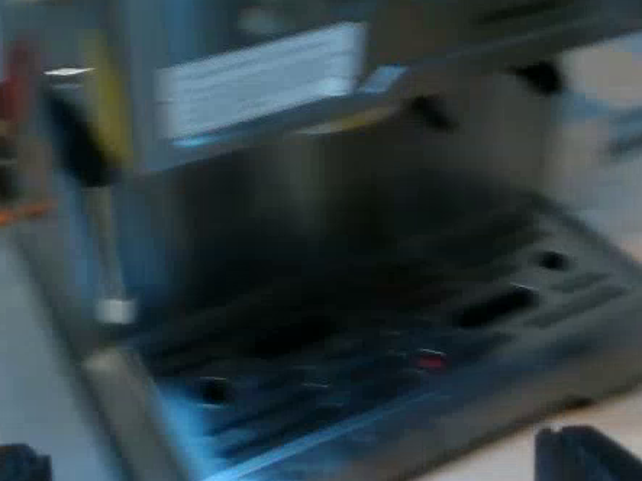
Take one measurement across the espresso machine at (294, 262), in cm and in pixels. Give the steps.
True span ≈ 36.1 cm
Opposite edges: (29, 262), (635, 262)
Span in the image = 635 - 29 = 606 px
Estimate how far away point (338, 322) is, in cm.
48.4
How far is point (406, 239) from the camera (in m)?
0.538
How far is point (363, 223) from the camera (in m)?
0.513
